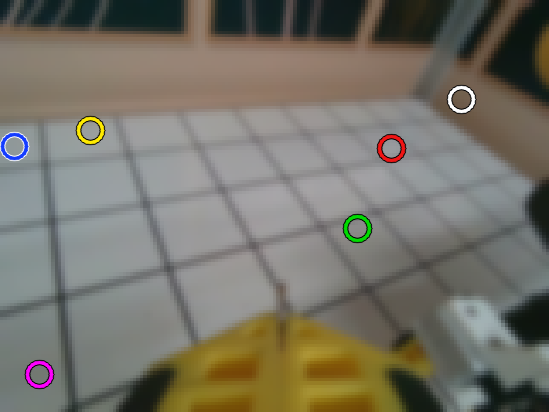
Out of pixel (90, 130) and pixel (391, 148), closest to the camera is pixel (90, 130).
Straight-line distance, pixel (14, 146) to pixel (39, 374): 31.3cm.
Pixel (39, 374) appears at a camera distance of 26.5cm.
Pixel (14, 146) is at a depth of 43.7cm.
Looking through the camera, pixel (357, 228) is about 46.2cm away.
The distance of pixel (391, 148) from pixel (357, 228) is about 25.2cm.
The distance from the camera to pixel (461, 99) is 81.3cm.
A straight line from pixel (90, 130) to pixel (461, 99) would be 80.3cm long.
